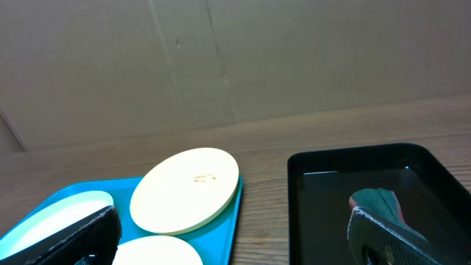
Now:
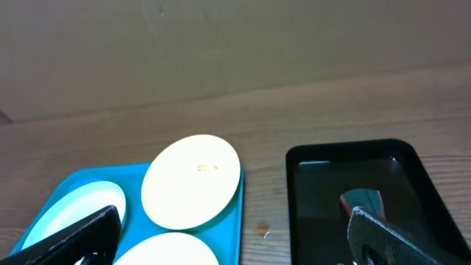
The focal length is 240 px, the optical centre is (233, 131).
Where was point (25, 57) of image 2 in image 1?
[53, 84]
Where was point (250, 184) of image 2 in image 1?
[249, 195]
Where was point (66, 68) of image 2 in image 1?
[86, 95]
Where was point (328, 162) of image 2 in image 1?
[335, 172]
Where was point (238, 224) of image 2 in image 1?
[231, 231]
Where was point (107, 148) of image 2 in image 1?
[108, 167]
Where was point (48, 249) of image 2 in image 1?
on the gripper
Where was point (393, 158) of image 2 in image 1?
[406, 167]
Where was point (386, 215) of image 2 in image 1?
[406, 221]
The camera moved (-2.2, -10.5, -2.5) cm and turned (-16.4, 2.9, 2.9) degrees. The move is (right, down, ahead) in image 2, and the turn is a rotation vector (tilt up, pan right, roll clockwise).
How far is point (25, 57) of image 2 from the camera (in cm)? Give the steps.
Match in image 1: (53, 84)
Lens distortion: small
With the camera's turn undone = (53, 84) rotated by (16.4, -2.9, -2.9) degrees = (9, 14)
Disparity in y = 14 - 57 = -43 px
Pixels from centre = 14 - 131 = -117 px
Depth = (focal length * move down - pixels from centre * move ahead) / disparity = (240 * (-10.5) - (-117) * (-2.5)) / (-43) = (-2520 - 292.5) / (-43) = -2812.5 / (-43) = 65.4 cm
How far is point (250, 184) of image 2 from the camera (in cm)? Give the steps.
Match in image 1: (249, 195)
Lens distortion: small
With the camera's turn undone = (249, 195) rotated by (16.4, -2.9, -2.9) degrees = (238, 124)
Disparity in y = 124 - 184 = -60 px
Pixels from centre = 124 - 131 = -7 px
Depth = (focal length * move down - pixels from centre * move ahead) / disparity = (240 * (-10.5) - (-7) * (-2.5)) / (-60) = (-2520 - 17.5) / (-60) = -2537.5 / (-60) = 42.3 cm
